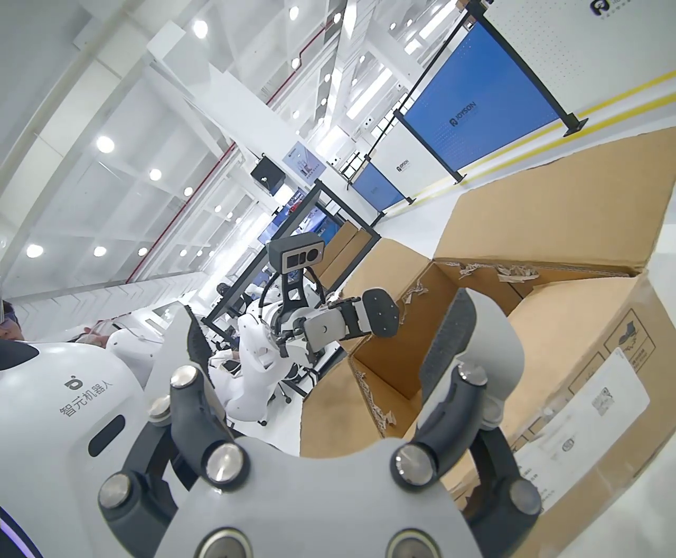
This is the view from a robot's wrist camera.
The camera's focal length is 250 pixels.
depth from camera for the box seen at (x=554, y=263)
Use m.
Its depth is about 0.233 m.
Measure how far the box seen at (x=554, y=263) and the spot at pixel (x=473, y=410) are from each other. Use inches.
That's roughly 9.5 in.
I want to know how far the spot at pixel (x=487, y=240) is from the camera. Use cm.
About 34.2 cm.
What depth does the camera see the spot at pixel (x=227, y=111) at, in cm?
Roughly 348.3 cm from the viewpoint.
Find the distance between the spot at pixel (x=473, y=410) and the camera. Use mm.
That's 70 mm.
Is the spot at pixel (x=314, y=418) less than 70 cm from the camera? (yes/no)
Yes
